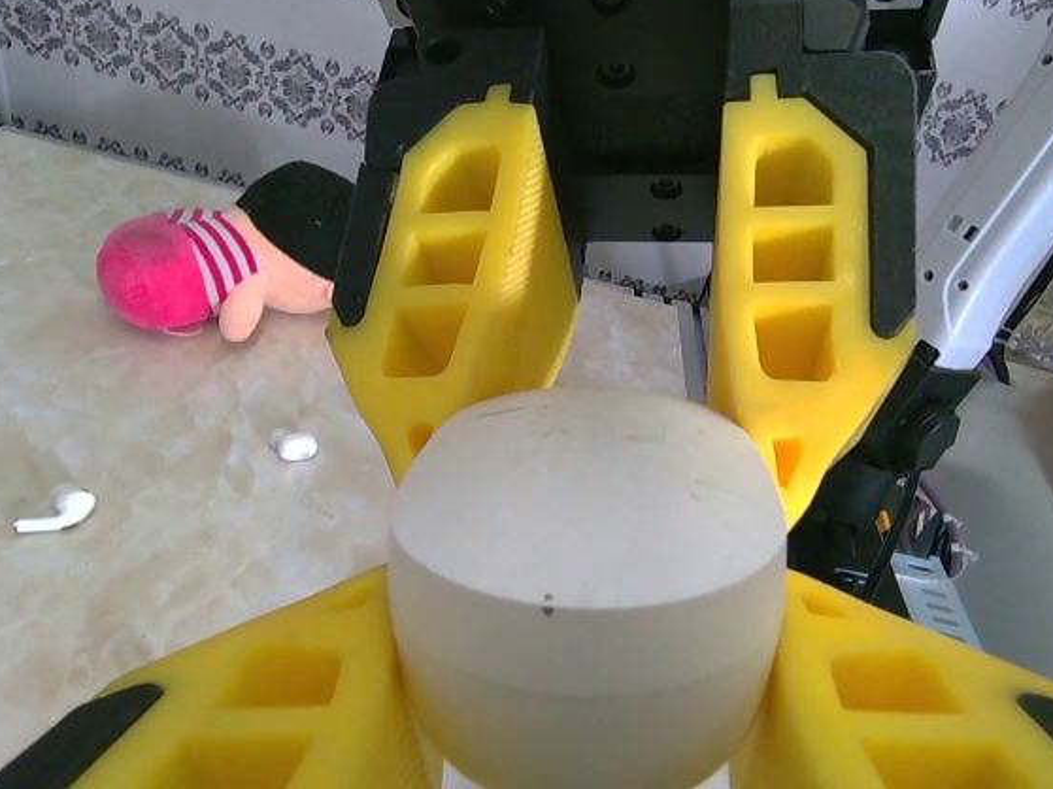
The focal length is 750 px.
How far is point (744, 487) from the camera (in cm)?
7.5
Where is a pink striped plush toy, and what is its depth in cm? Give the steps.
Location: (180, 268)
Endpoints: (216, 210), (258, 326)
Span in the image = sqrt((258 - 216)^2 + (326 - 210)^2) = 123 px
Physical span ≈ 8.0 cm
Distance from the camera = focal length * physical span / span in the image = 750 * 8.0 / 123 = 48.8 cm
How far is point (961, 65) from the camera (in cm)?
63.9
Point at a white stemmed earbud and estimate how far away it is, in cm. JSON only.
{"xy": [74, 504], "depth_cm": 35.1}
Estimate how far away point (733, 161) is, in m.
0.102
